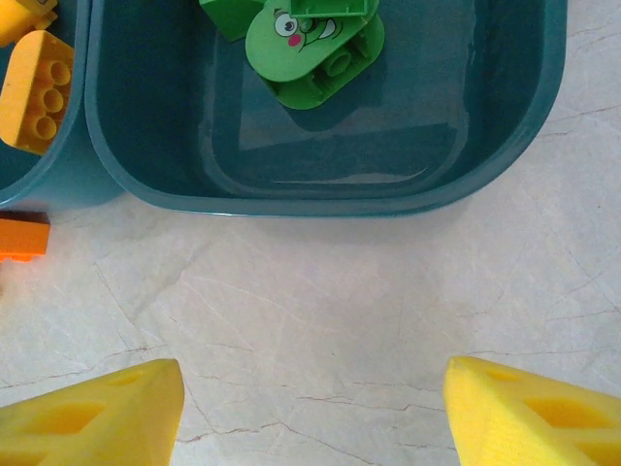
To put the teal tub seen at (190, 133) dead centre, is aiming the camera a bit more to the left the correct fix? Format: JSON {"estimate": "yes"}
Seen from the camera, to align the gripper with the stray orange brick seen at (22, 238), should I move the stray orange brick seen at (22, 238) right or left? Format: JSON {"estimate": "right"}
